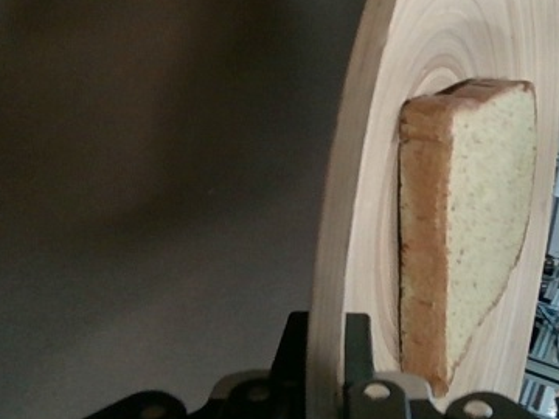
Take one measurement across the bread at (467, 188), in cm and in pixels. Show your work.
Actual span ~ 10.7 cm
Edge pixels: (467, 81), (467, 346)
Span in pixels = 346 - 81 = 265 px
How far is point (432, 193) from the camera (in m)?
0.206
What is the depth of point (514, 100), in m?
0.247
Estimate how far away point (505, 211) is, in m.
0.264
